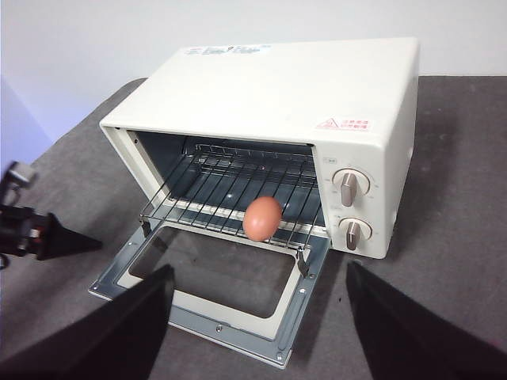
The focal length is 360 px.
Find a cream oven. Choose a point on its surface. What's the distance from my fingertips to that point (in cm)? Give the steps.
Where the fingertips would meet: pixel (262, 274), depth ≈ 12.3 cm
Cream oven: pixel (300, 86), depth ≈ 40.5 cm
Forward = object depth - fingertip depth = 40.5 - 12.3 = 28.2 cm
Right of the fingertips ≈ 4.5 cm
Down from the fingertips ≈ -14.6 cm
Straight-line distance = √(forward² + right² + down²) = √(28.2² + 4.5² + (-14.6)²) = 32.1 cm
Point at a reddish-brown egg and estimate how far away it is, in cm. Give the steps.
Pixel: (263, 218)
Opposite edges: (251, 239), (272, 198)
Size in the image = √((272 - 251)² + (239 - 198)²) = 46 px
Physical size ≈ 5.8 cm
Depth = focal length · physical size / size in the image = 360 · 5.8 / 46 = 45.4 cm
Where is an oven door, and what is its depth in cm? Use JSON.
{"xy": [199, 310], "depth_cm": 45.0}
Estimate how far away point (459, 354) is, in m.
0.069
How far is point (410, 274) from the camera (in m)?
0.433
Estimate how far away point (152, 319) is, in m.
0.101
